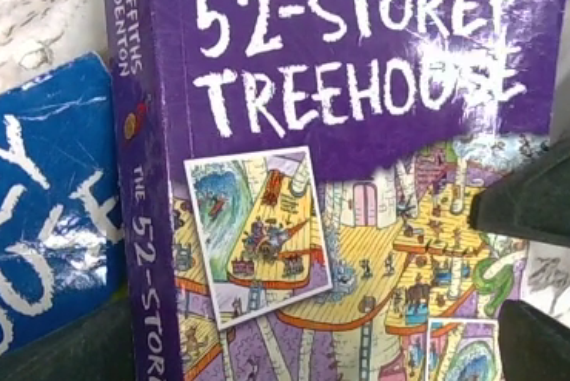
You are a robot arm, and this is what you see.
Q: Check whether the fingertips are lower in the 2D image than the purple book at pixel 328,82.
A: yes
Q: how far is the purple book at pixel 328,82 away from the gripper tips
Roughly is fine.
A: 2 in
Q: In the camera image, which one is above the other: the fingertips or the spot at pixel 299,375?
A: the fingertips
